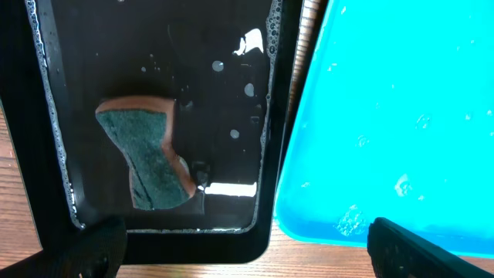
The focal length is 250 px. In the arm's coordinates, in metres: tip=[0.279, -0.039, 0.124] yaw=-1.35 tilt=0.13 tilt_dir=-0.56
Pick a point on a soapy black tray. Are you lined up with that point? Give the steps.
Soapy black tray: at (232, 93)
Going straight down, the gripper lands at: (233, 125)
Offset right in the picture ≈ 0.000 m
Offset up in the picture ≈ 0.029 m
Picture right, in the arm's axes = (cos(yaw), sin(yaw)) = (cos(-1.35), sin(-1.35)) = (0.219, -0.976)
Picture up, in the arm's axes = (-sin(yaw), cos(yaw)) = (0.976, 0.219)
Move = offset right × picture right + offset up × picture up = 0.000 × (0.219, -0.976) + 0.029 × (0.976, 0.219) = (0.028, 0.006) m
New position = tip + move = (0.279, -0.039) + (0.028, 0.006) = (0.307, -0.033) m
Distance to move = √(0.028² + 0.006²) = 0.029 m
Lined up (within 0.02 m)? 0.029 ≥ 0.02, so no
